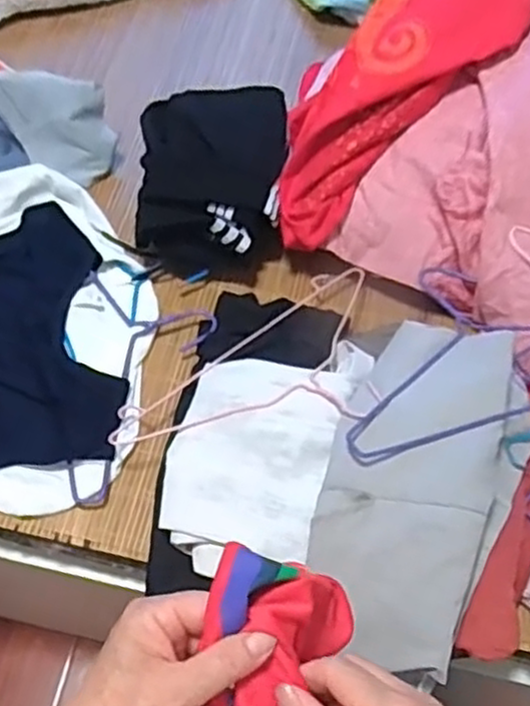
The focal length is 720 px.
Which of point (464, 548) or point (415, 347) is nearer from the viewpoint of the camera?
point (464, 548)

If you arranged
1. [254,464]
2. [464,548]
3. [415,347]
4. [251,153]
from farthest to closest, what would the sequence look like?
1. [251,153]
2. [415,347]
3. [254,464]
4. [464,548]

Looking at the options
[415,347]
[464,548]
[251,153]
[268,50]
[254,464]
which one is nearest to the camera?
[464,548]

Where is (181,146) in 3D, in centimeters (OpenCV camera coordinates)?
(-9.7, -22.5, 85.9)

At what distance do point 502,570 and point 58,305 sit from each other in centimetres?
57.0

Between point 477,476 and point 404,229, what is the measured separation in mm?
339

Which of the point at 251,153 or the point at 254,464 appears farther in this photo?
the point at 251,153

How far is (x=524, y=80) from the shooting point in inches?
33.94

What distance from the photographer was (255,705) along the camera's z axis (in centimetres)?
34.3

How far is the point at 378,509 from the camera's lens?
2.109 ft

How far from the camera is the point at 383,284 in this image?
926mm

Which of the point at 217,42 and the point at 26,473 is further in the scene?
the point at 217,42

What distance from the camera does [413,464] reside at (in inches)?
26.10

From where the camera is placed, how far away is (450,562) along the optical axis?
618 millimetres

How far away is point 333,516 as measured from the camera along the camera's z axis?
2.126 ft

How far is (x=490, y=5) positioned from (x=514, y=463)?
1.652 ft

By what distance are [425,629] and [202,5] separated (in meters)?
1.013

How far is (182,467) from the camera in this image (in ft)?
2.329

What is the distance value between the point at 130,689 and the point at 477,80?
794 millimetres

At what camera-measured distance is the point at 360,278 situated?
0.904m

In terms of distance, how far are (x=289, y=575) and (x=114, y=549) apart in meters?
0.398

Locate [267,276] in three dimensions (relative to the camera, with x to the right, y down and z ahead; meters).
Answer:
(0.000, -0.088, 0.929)

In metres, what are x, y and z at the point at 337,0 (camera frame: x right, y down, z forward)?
(0.098, -0.498, 1.174)
